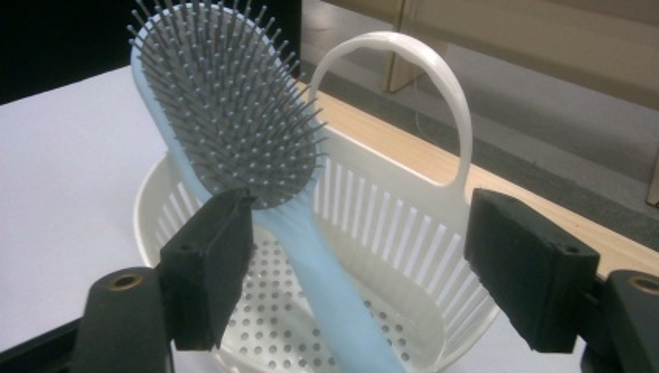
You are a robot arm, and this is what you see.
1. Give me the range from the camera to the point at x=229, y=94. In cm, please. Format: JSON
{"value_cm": 15.7}
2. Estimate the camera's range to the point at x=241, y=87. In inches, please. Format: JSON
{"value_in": 6.3}
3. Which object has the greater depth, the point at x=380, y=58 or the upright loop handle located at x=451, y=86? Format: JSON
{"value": "point at x=380, y=58"}
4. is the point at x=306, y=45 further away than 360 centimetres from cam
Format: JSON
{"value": false}
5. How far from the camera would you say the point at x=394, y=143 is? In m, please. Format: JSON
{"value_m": 0.378}
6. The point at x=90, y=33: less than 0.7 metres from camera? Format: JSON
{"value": false}
